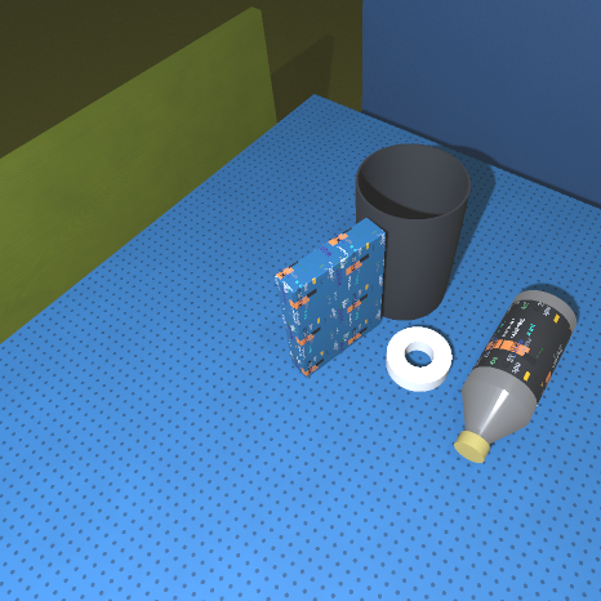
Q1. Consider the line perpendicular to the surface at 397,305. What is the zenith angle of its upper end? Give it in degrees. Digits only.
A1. 88

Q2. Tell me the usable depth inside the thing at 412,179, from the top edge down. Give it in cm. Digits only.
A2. 16.1

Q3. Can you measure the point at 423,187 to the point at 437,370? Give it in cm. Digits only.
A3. 20.2

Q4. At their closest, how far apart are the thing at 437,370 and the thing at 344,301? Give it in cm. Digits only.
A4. 3.0

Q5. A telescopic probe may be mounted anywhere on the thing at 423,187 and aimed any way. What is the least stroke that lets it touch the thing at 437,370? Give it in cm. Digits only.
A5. 2.1

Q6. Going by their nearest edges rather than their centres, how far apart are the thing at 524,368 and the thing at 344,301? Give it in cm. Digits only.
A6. 11.9

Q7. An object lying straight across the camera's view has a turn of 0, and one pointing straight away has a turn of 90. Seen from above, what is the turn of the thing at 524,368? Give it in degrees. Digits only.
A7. 53

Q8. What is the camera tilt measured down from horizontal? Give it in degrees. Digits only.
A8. 54

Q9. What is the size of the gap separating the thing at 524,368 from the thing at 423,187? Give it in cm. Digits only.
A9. 7.3

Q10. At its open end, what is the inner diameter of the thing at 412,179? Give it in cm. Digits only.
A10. 10.7

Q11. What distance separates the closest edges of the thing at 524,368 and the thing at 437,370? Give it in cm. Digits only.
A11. 2.5

